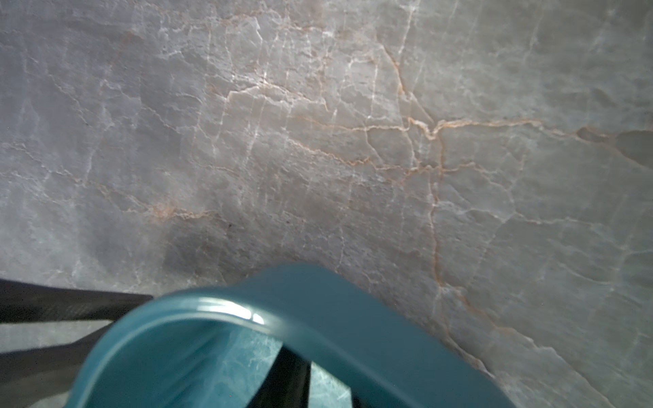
Which is further into the scene, the surface at (238, 268) or the surface at (373, 321)? the surface at (238, 268)
How far back from the lens is the surface at (231, 87)? No need to be exact. 12 centimetres
Which of the surface at (245, 20) and the surface at (552, 142) is at the greater distance from the camera? the surface at (245, 20)
From the camera, how far is the surface at (137, 236)? No need to be exact. 14 centimetres
For this image, determine the depth of the surface at (429, 74). No need to be exact. 10 centimetres
What's the spatial distance between the surface at (238, 268) and the surface at (552, 142)? No need to be exact. 16 centimetres
